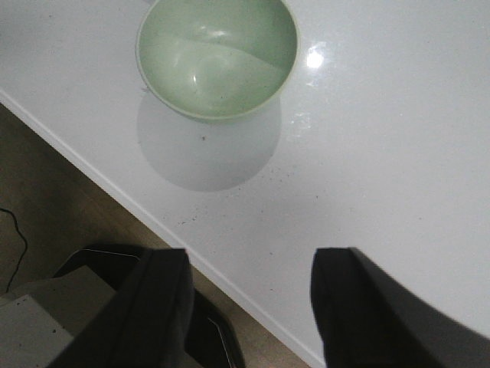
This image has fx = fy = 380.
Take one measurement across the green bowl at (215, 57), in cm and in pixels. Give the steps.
Real span: about 12.8 cm
Edges: (137, 59), (294, 59)
Apparent span = 294 - 137 = 157 px
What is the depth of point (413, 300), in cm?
8.3
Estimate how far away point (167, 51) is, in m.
0.35
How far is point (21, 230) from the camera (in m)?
1.10
